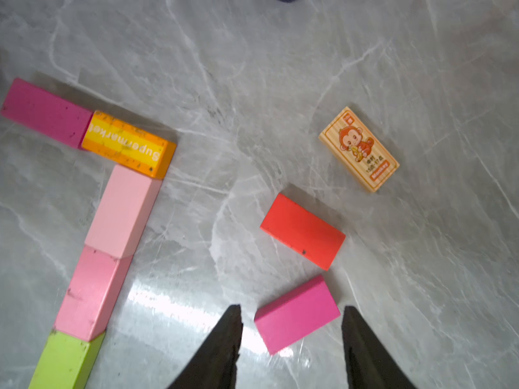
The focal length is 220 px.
Operator: The yellow block at x=139, y=150 — how wide is it in reality?
Robot: 2.8 centimeters.
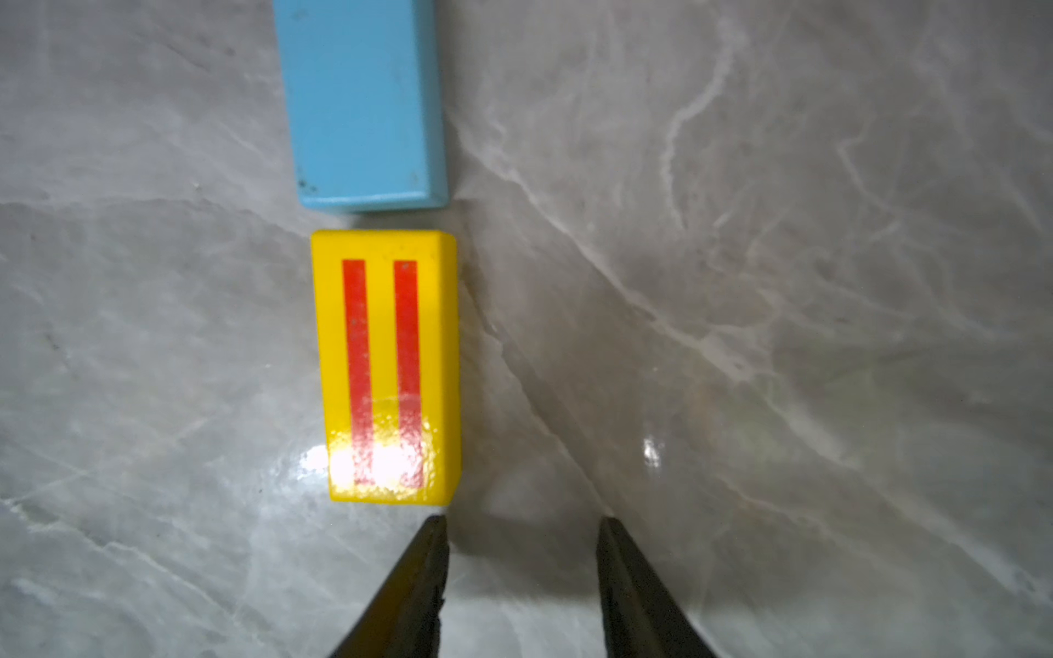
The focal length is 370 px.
Operator: The yellow red-striped block at x=385, y=275 — how wide is it in reality?
Robot: 3.0 centimeters.
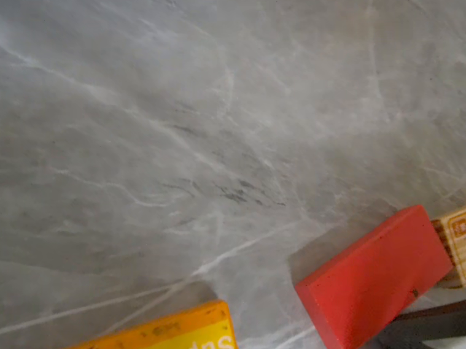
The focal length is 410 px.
Operator: The red block at x=371, y=281 — how wide is it in reality?
Robot: 3.1 centimeters.
